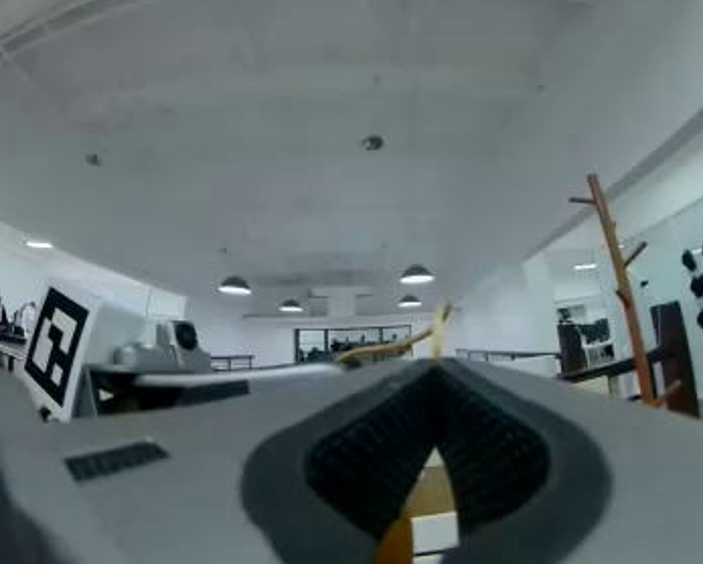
Out of point (434, 45) and point (223, 199), the one further from the camera is point (223, 199).
Point (389, 57) appears at a camera distance of 2.21 meters.
The depth of point (574, 169) is 1.95 meters.
Measured point to point, point (693, 203) and point (223, 199) are 6.41 meters apart.
